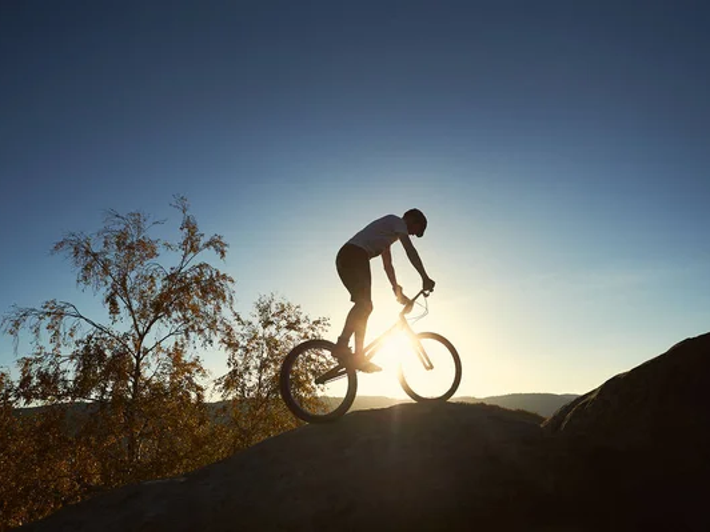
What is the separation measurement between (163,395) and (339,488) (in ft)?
58.2

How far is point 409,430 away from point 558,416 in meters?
2.52

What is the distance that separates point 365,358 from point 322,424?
1226 millimetres

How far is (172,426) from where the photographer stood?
20.6m

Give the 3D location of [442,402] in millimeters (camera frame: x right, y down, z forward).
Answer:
(1443, 2252, 7580)

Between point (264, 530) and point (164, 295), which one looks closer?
point (264, 530)

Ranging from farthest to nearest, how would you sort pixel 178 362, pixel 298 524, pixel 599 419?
pixel 178 362, pixel 599 419, pixel 298 524

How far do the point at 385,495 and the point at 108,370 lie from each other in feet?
60.4

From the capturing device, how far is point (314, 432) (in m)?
6.95

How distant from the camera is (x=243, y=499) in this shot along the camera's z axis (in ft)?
18.9

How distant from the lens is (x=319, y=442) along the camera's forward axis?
6636 millimetres

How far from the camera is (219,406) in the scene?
2566 cm

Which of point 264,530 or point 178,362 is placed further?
point 178,362

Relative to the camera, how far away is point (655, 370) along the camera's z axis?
6.20 metres

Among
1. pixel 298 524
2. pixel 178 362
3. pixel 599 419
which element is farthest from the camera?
pixel 178 362

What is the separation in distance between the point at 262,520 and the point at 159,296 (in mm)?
19608

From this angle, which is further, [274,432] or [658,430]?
[274,432]

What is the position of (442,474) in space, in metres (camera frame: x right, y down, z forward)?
(1.12, 2.67, 5.89)

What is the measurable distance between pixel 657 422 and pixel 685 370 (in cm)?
80

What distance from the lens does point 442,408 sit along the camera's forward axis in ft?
23.5

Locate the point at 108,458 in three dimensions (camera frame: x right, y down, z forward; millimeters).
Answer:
(-10785, 8433, 20246)

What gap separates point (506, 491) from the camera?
582 cm

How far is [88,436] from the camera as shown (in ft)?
64.6
